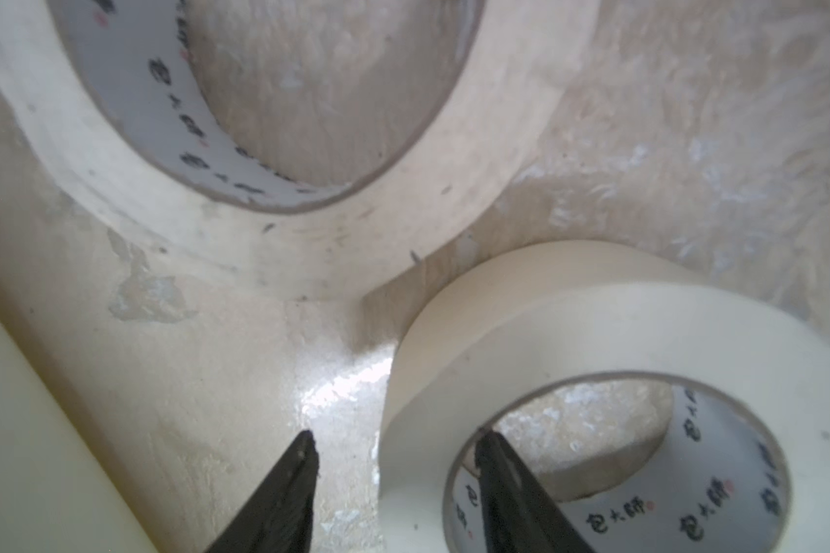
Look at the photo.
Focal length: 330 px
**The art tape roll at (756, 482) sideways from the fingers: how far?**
Right by 90 mm

